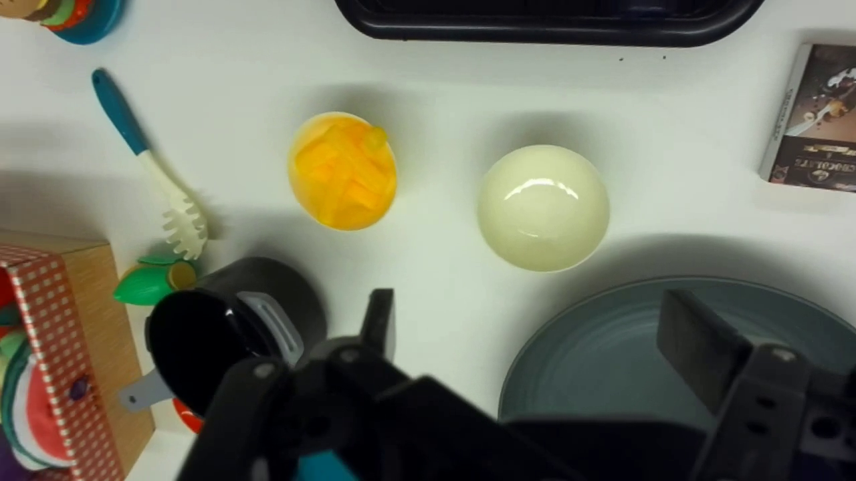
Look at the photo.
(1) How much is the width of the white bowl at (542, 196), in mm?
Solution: ~87 mm
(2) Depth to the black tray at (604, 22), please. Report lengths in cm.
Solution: ~26.4 cm
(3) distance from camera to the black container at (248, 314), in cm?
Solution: ~34.8 cm
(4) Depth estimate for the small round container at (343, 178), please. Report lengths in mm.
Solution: ~332 mm
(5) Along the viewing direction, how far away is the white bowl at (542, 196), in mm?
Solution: ~343 mm
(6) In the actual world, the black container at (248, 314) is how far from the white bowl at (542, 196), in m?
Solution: ~0.224 m
